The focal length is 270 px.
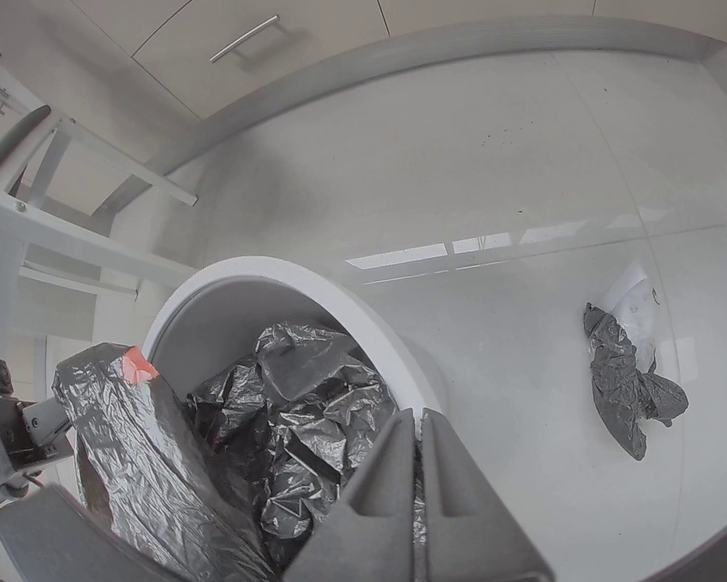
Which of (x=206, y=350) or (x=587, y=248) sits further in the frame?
(x=587, y=248)

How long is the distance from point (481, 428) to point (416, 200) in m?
0.329

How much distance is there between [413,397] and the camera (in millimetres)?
86

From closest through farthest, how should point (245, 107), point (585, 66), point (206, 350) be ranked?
point (206, 350)
point (585, 66)
point (245, 107)

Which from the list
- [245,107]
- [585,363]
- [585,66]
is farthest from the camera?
[245,107]

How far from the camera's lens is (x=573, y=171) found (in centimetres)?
29.1

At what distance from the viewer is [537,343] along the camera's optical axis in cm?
28.1

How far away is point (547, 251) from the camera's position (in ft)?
0.964

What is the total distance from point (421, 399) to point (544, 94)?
1.768 ft

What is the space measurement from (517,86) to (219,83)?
1.918 feet

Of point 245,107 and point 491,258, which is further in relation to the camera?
point 245,107

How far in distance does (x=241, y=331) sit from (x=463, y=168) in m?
0.366

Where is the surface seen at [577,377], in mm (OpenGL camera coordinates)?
(256, -113, -253)

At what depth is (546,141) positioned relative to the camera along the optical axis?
1.031ft

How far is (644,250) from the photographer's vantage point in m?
0.236

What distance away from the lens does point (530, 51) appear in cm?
35.3

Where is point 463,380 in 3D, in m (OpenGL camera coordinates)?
(0.122, -0.114, -0.310)

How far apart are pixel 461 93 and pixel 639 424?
0.558 metres

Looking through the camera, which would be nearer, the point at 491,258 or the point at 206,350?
the point at 206,350

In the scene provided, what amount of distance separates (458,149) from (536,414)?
40.0 centimetres

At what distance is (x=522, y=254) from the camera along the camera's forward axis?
0.307 meters

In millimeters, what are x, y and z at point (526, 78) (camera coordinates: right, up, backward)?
(289, 401, -345)

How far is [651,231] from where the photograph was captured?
0.231 m
